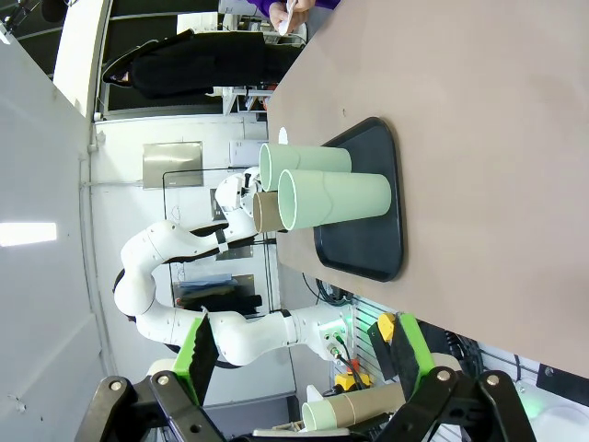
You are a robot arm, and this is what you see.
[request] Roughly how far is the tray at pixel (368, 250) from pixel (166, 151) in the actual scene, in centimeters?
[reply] about 404.1 cm
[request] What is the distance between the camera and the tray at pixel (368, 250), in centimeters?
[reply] about 57.0 cm
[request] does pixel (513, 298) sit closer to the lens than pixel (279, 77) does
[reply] yes
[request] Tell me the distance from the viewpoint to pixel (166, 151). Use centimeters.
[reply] about 401.0 cm
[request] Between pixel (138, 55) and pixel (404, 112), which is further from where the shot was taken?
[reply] pixel (138, 55)
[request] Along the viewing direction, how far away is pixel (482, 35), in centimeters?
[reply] about 28.1 cm
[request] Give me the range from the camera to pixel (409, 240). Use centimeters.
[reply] about 46.6 cm
